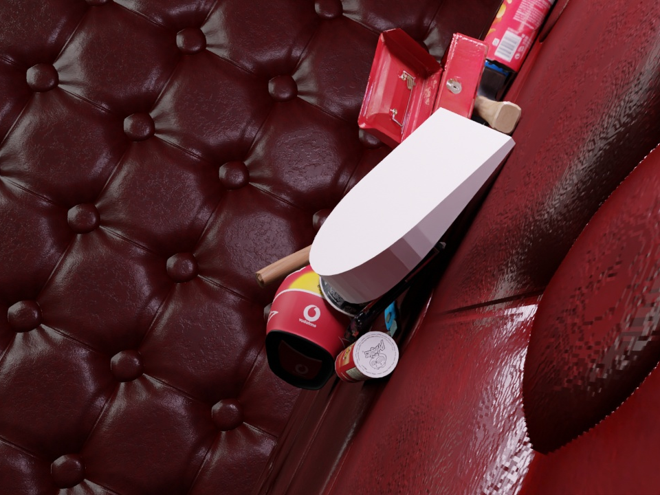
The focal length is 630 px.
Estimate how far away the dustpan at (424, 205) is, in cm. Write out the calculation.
Opposite edges: (483, 125), (329, 285)
True size parallel to the image plane: about 26.8 cm
Size in pixels = sqrt((483 - 329)^2 + (285 - 125)^2) = 222 px
Depth = focal length * true size / size in pixels = 630 * 26.8 / 222 = 76.1 cm
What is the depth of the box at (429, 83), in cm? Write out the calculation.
Opposite edges: (367, 84), (479, 84)
True size parallel to the image plane: about 16.2 cm
Size in pixels = 479 - 367 = 112 px
Depth = focal length * true size / size in pixels = 630 * 16.2 / 112 = 91.1 cm
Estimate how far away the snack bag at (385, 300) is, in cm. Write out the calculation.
Opposite edges: (344, 338), (445, 246)
True size parallel to the image plane: about 16.8 cm
Size in pixels = sqrt((445 - 344)^2 + (338 - 246)^2) = 137 px
Depth = focal length * true size / size in pixels = 630 * 16.8 / 137 = 77.3 cm
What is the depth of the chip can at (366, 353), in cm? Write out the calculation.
Opposite edges: (336, 357), (399, 357)
True size parallel to the image plane: about 8.0 cm
Size in pixels = 399 - 336 = 63 px
Depth = focal length * true size / size in pixels = 630 * 8.0 / 63 = 80.0 cm
